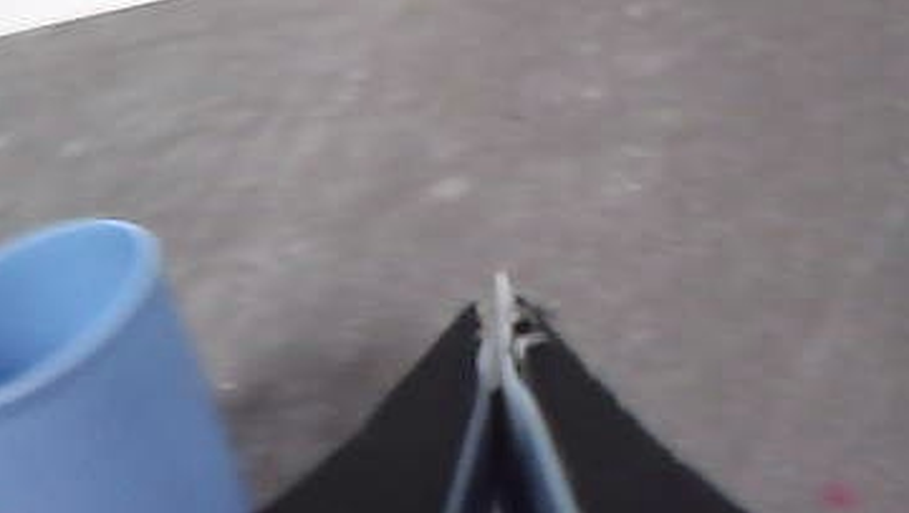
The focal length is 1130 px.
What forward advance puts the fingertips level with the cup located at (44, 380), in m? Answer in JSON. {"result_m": 0.135}
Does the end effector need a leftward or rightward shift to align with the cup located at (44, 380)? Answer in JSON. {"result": "left"}
